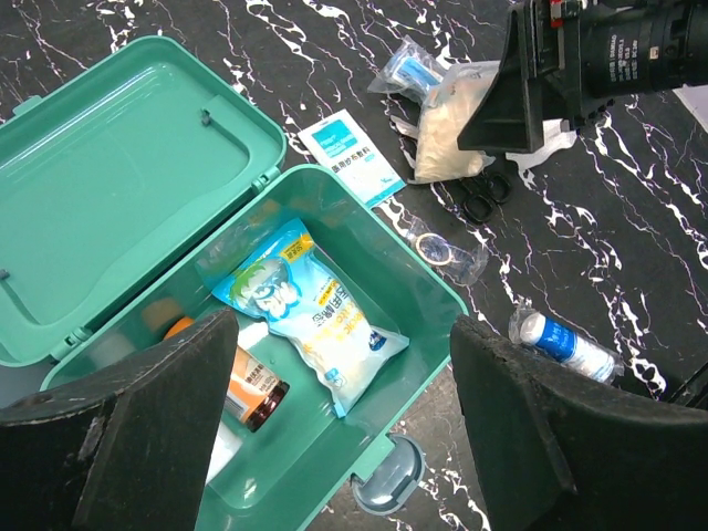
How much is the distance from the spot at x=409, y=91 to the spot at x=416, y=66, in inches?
0.9 in.
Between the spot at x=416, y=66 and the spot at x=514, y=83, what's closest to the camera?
The spot at x=514, y=83.
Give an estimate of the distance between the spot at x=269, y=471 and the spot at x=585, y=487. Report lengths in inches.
12.7 in.
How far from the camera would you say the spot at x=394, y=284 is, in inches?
13.1 in.
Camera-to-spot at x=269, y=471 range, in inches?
13.6 in.
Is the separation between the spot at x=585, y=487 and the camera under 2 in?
No.
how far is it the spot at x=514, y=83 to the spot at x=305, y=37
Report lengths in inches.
9.3 in.
